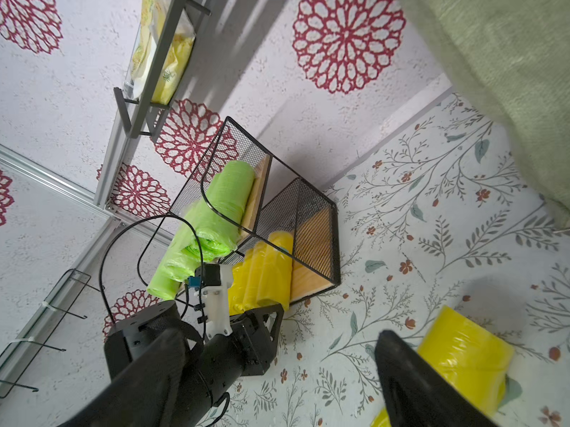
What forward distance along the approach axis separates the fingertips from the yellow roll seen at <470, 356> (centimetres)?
Approximately 4.8 centimetres

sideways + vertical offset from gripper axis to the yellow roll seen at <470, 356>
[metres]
Right 0.137 metres / down 0.078 metres

